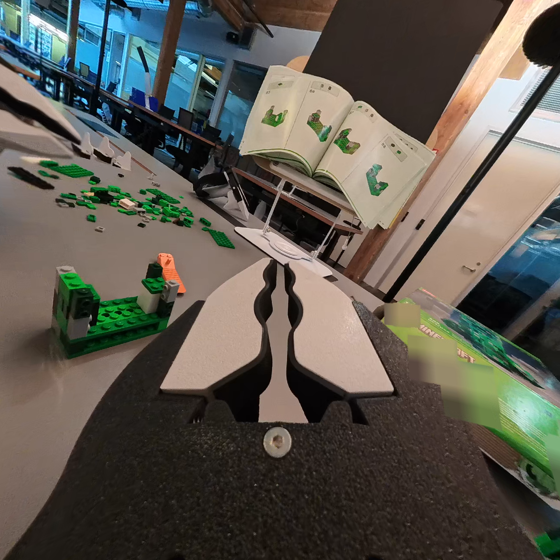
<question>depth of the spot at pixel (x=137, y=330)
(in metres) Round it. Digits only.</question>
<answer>0.18</answer>
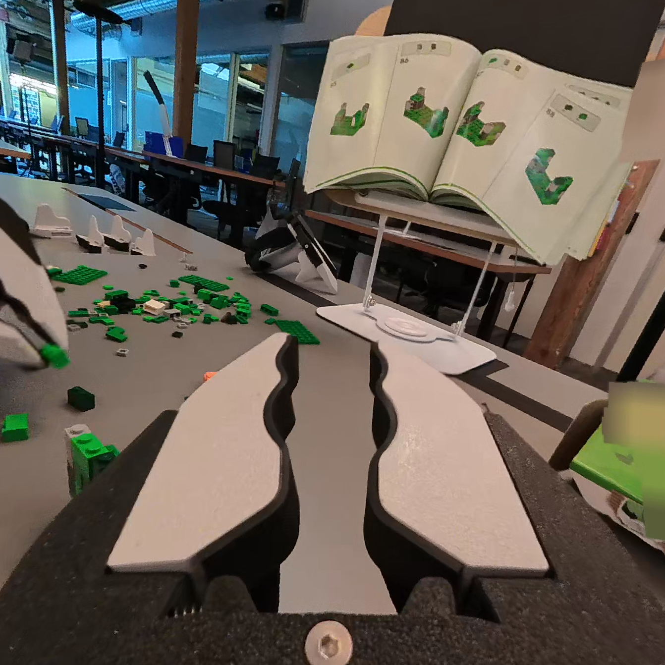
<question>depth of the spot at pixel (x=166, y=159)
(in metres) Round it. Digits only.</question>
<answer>3.50</answer>
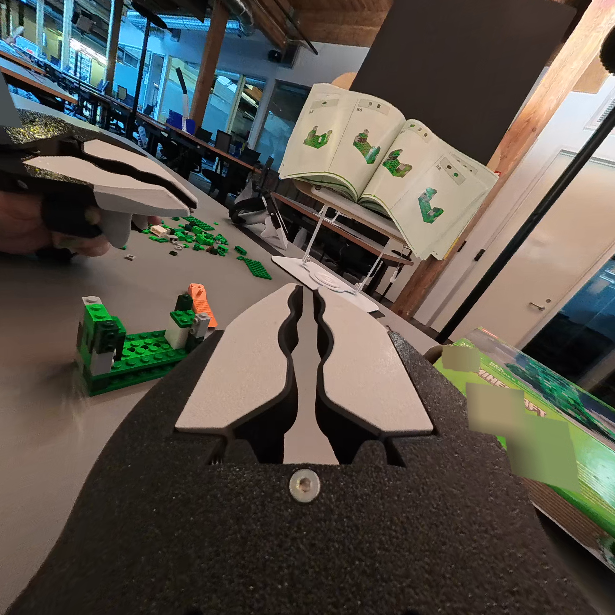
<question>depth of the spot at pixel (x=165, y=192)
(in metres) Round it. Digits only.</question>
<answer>0.18</answer>
